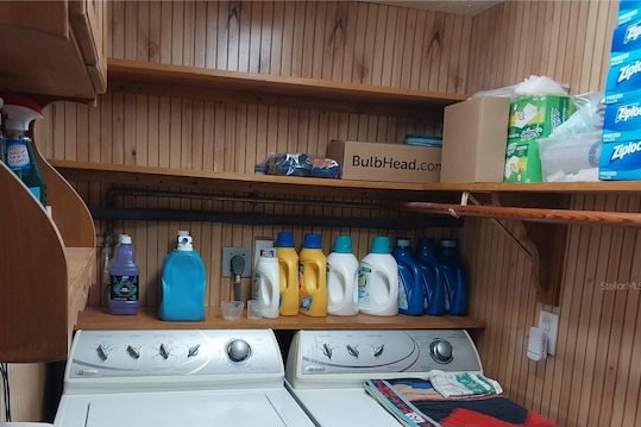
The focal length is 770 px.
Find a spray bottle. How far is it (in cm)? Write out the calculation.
Pixel: (23, 143)
Edge pixels: (14, 95), (43, 205)
Size in pixels = sqrt((43 - 14)**2 + (205 - 95)**2) = 114 px
Physical size ~ 24.2 cm
Depth = focal length * physical size / size in pixels = 770 * 24.2 / 114 = 163.5 cm
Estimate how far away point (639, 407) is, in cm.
212.7
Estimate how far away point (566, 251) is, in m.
2.398
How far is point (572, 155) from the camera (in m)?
2.122
